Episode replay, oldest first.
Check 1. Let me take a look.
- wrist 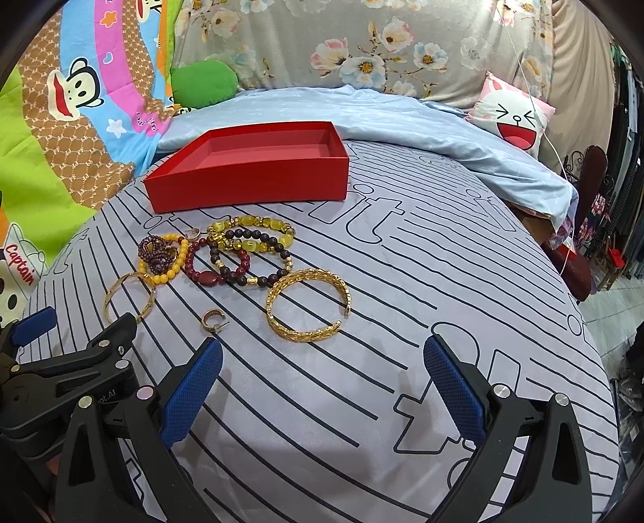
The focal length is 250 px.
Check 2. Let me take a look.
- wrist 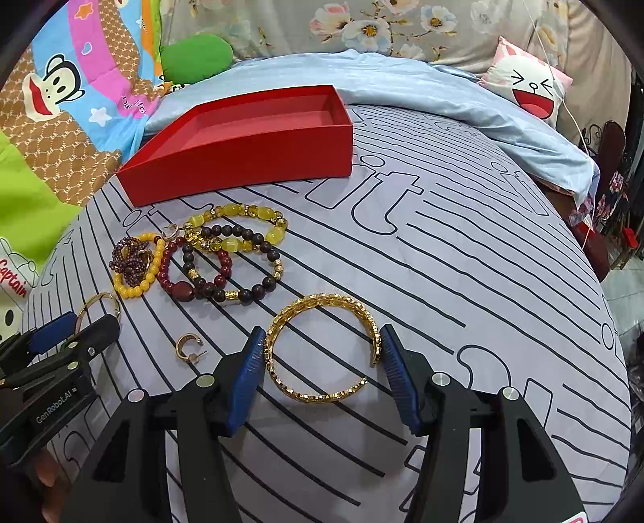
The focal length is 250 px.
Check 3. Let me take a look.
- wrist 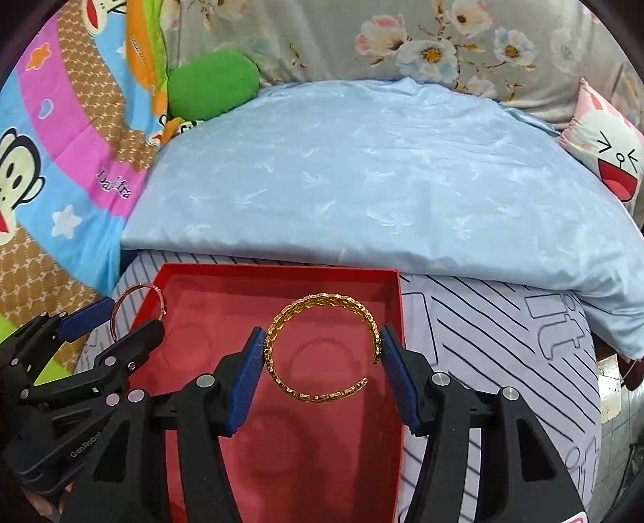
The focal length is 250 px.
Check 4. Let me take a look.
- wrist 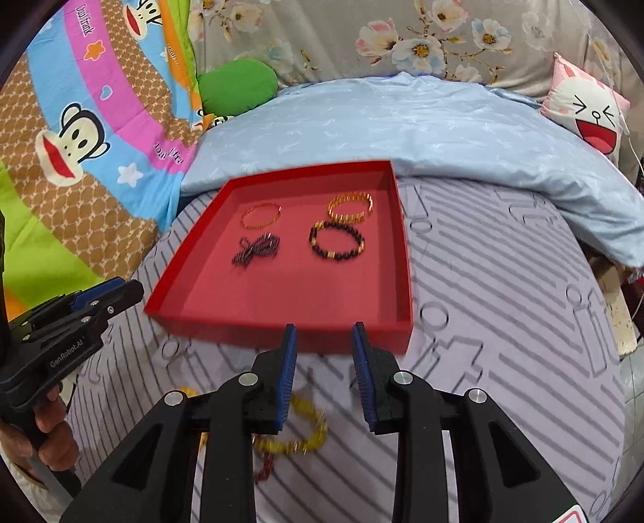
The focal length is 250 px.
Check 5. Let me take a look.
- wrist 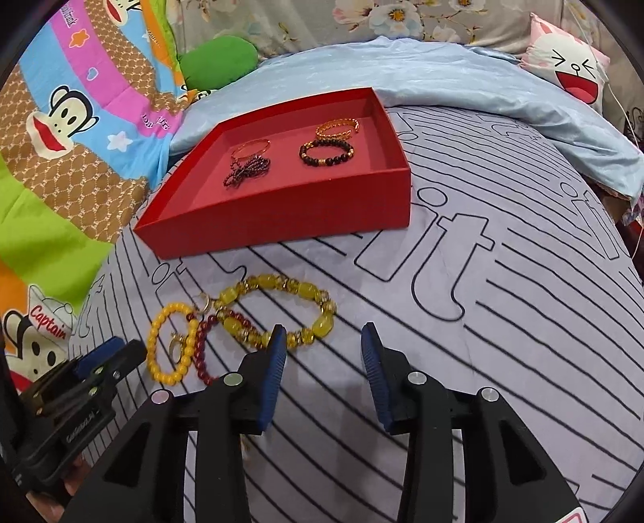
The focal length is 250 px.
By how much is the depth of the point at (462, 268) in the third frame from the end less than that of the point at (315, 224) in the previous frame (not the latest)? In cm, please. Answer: 8 centimeters.
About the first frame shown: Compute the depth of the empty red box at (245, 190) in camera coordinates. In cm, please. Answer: ~25 centimeters.
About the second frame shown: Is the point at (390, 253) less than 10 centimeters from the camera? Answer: No.
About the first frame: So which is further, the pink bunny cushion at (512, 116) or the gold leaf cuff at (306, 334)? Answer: The pink bunny cushion.
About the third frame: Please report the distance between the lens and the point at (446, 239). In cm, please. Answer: ~23 centimeters.
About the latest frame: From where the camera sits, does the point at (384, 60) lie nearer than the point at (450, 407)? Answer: No.
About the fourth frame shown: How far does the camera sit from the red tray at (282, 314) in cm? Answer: ~23 centimeters.
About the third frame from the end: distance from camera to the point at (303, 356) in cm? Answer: ~21 centimeters.
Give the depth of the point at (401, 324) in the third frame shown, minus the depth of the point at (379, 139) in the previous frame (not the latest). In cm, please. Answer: -21 centimeters.
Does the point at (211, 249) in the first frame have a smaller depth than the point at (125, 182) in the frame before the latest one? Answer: Yes.
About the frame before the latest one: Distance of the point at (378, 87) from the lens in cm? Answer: ~69 centimeters.
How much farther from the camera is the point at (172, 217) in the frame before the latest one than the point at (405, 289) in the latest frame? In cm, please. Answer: 28 centimeters.
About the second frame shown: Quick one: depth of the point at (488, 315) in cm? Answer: ~13 centimeters.
